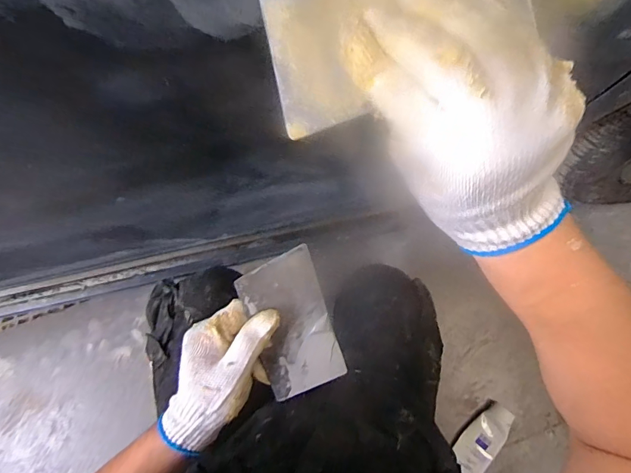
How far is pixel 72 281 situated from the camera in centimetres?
79.6

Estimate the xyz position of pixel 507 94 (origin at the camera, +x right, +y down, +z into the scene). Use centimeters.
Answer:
(8.3, -6.1, 17.1)

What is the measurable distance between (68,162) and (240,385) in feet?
0.787

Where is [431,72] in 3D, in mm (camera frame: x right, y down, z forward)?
(51, -72, 176)

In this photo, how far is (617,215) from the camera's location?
867 millimetres

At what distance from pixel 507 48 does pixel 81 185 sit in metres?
0.371

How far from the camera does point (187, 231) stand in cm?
57.4

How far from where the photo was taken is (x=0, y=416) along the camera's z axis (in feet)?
3.468

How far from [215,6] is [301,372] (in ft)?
1.073

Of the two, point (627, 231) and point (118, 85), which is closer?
point (118, 85)

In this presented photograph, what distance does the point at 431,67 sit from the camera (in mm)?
175

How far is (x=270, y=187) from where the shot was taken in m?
0.480

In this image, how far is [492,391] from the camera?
2.834 feet

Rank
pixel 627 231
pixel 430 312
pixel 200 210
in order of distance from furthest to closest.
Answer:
1. pixel 627 231
2. pixel 430 312
3. pixel 200 210

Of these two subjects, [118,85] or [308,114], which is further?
[118,85]

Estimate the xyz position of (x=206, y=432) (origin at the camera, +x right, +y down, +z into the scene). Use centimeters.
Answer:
(-10.0, 18.3, 39.5)

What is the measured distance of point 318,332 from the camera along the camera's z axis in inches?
16.04

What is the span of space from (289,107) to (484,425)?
85.0 centimetres

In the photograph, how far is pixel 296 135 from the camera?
23.0cm

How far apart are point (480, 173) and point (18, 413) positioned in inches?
49.28

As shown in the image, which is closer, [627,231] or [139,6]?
[139,6]

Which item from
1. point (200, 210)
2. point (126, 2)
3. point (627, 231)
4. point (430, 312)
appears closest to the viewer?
point (126, 2)

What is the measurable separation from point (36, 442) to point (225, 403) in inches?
36.01
